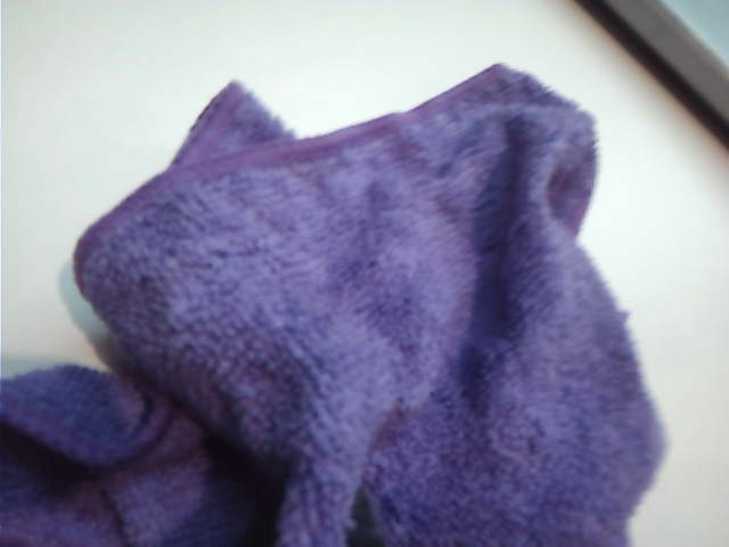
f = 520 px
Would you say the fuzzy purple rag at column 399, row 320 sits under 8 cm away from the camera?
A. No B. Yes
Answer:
A
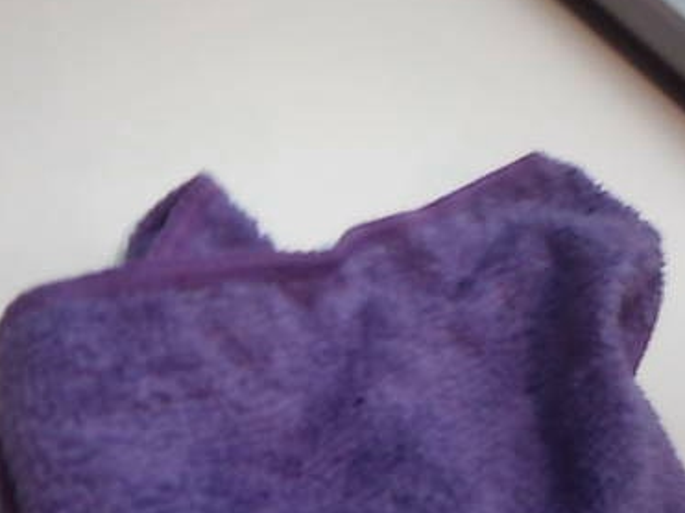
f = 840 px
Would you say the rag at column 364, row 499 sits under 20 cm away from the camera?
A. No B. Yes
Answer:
B
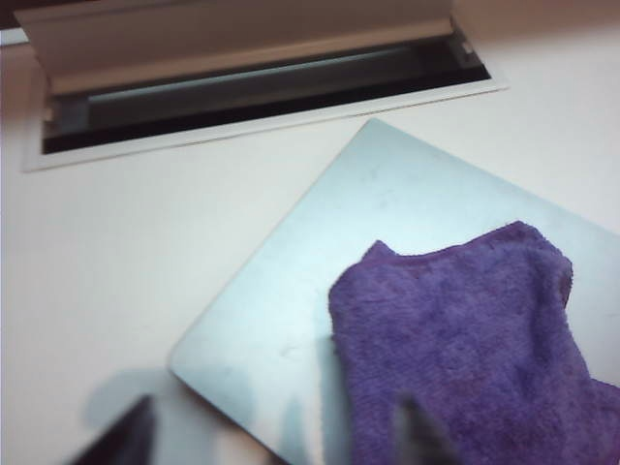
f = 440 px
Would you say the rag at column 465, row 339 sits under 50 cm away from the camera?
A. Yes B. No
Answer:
A
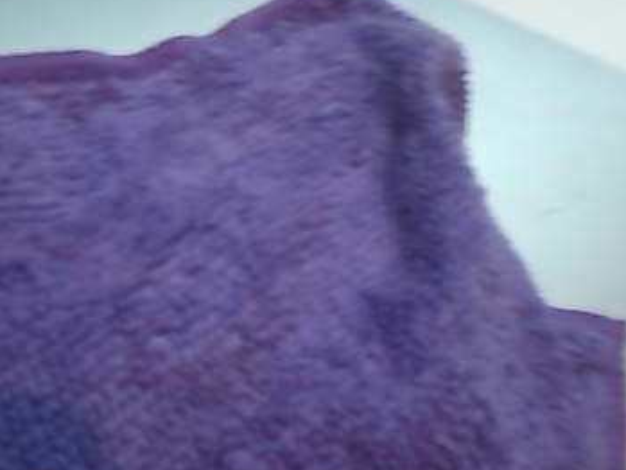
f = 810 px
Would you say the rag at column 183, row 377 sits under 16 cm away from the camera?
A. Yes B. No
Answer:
A
